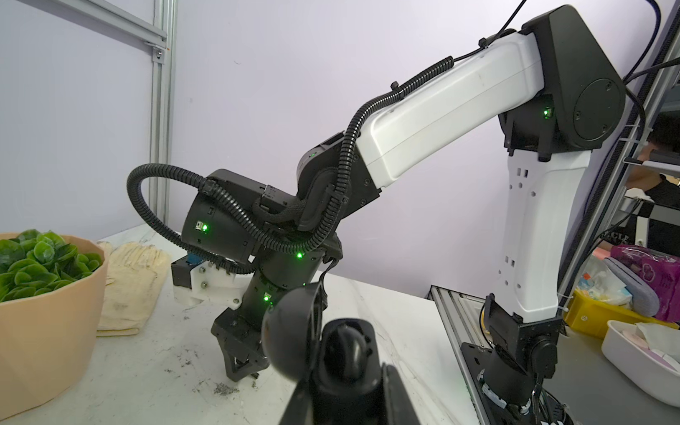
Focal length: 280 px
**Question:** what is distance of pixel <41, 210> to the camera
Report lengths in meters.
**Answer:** 0.490

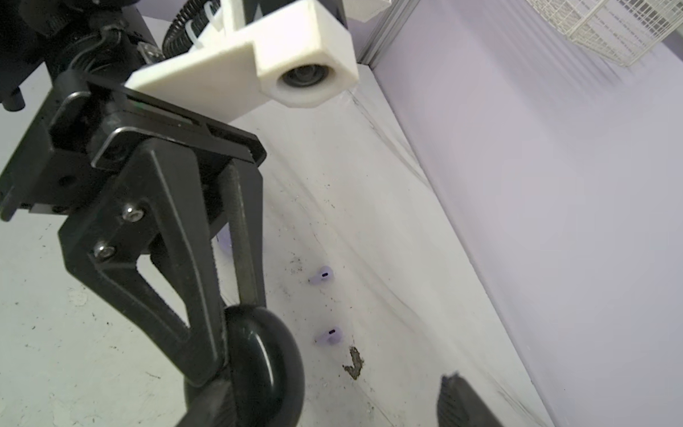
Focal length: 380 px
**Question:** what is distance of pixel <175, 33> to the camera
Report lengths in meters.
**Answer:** 0.179

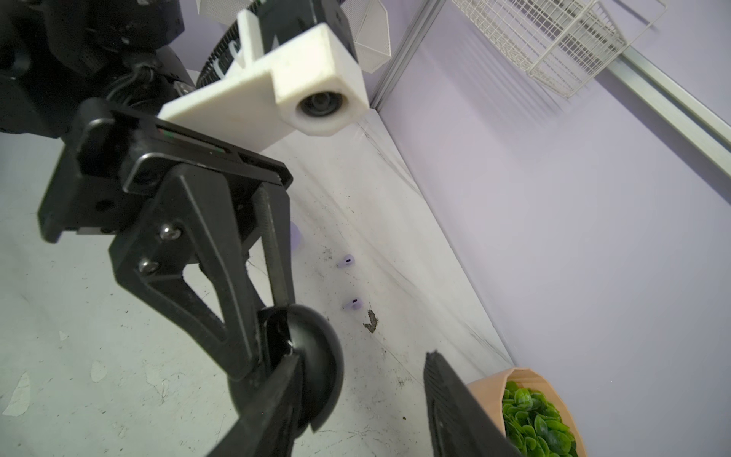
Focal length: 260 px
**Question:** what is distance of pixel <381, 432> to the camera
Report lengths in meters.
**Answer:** 0.327

